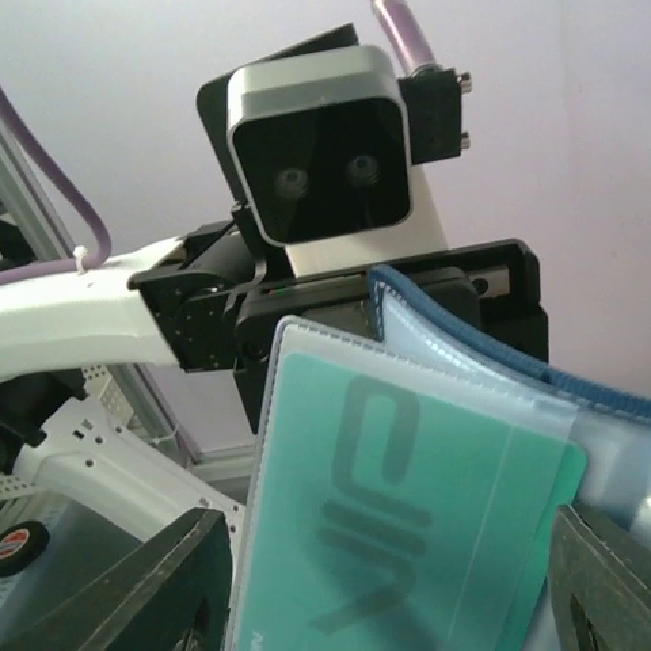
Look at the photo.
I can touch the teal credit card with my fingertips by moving 0.3 centimeters to the right, 0.7 centimeters up and 0.4 centimeters forward.
